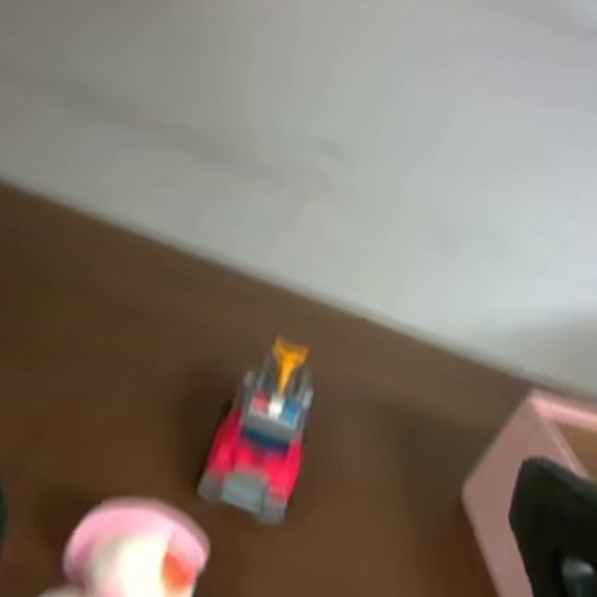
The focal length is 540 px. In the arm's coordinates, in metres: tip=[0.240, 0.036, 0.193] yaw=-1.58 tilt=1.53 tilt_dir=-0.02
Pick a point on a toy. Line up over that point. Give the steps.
Toy: pixel (254, 455)
Going straight down, the gripper lands: below the image
Gap right in the image ≈ 0.047 m
Gap up in the image ≈ 0.178 m
Image right, in the arm's axes = (cos(yaw), sin(yaw)) = (cos(-1.58), sin(-1.58)) = (-0.009, -1.000)
Image up, in the arm's axes = (-sin(yaw), cos(yaw)) = (1.000, -0.009)
Move = gap right × image right + gap up × image up = 0.047 × (-0.009, -1.000) + 0.178 × (1.000, -0.009) = (0.178, -0.049) m
New position = tip + move = (0.240, 0.036) + (0.178, -0.049) = (0.418, -0.013) m
Distance to move = √(0.178² + (-0.049)²) = 0.185 m
Lined up to begin with (within 0.02 m)? 0.185 ≥ 0.02, so no
